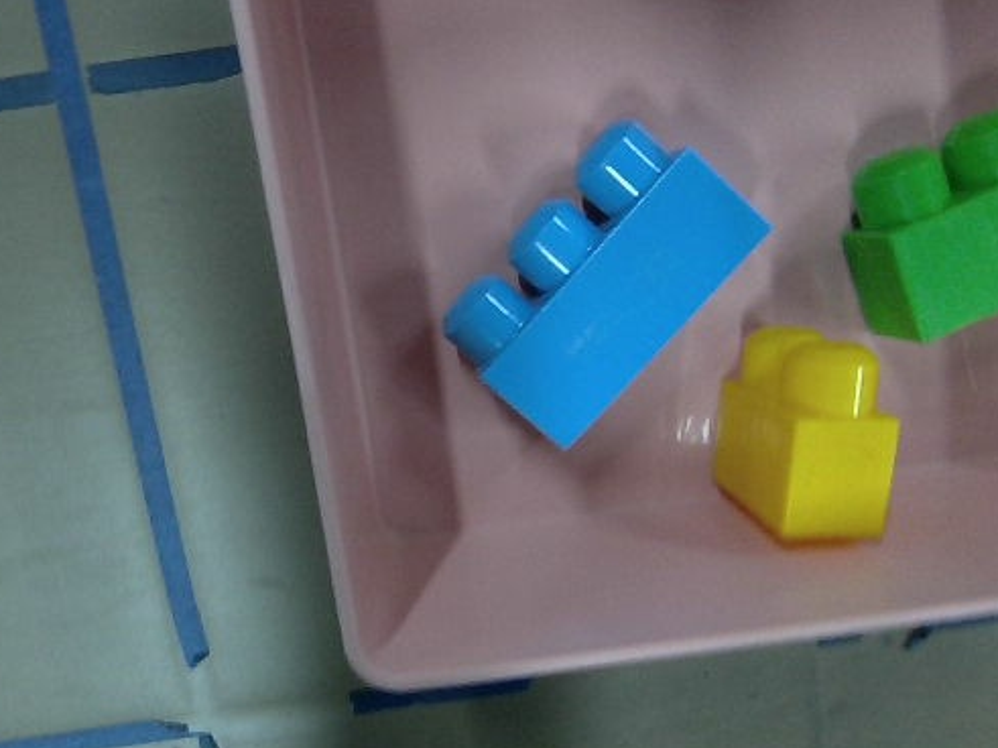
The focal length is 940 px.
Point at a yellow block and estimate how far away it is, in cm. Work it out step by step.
Location: (805, 456)
Endpoints: (796, 540), (820, 334)
Size in the image = sqrt((820 - 796)**2 + (540 - 334)**2) = 207 px
Real size ~ 6.4 cm
Distance = focal length * real size / size in the image = 940 * 6.4 / 207 = 29.1 cm
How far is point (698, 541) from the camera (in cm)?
31.6
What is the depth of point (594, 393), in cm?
30.4
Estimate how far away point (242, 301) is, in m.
0.33
